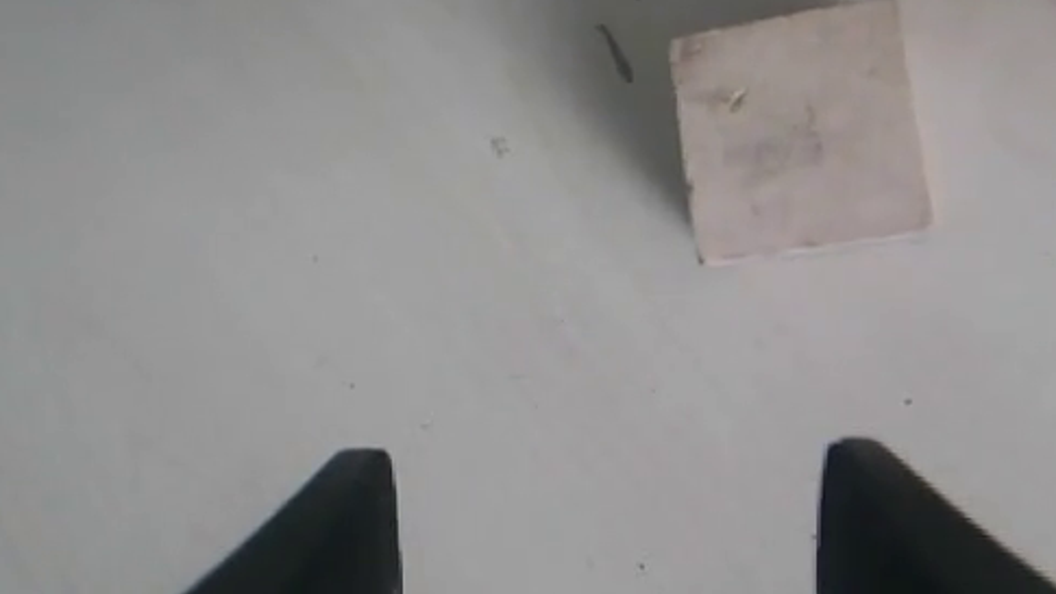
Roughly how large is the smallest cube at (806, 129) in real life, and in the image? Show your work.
Real span ≈ 3.9 cm
Edges: (681, 150), (915, 111)
Span in pixels = √((915 - 681)² + (150 - 111)²) = 237 px
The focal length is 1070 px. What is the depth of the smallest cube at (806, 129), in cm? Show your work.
Distance = focal length × real span / span in pixels = 1070 × 3.9 / 237 = 17.6 cm
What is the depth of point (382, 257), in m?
0.242
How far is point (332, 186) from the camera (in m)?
0.246
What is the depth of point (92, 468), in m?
0.258
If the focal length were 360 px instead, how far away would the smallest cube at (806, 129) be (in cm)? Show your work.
Distance = focal length × real span / span in pixels = 360 × 3.9 / 237 = 5.9 cm
